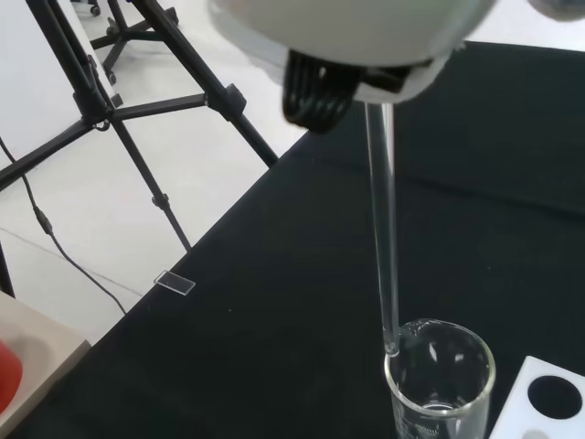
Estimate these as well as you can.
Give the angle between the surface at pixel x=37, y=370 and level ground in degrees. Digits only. 2
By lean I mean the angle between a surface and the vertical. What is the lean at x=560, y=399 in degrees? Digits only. 86
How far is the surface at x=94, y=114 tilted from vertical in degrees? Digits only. 5
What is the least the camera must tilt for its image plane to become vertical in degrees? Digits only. 41
